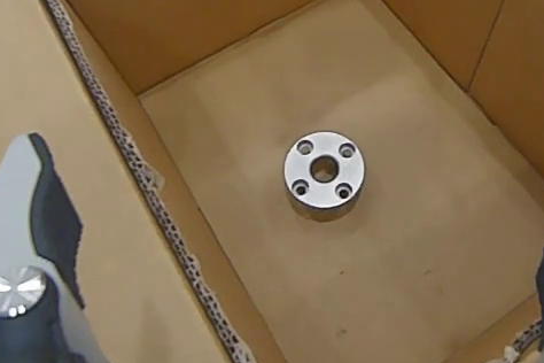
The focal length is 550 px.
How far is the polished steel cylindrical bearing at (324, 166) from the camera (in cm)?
38.4
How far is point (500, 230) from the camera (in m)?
0.38
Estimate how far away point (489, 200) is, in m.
0.39
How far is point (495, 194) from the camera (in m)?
0.39
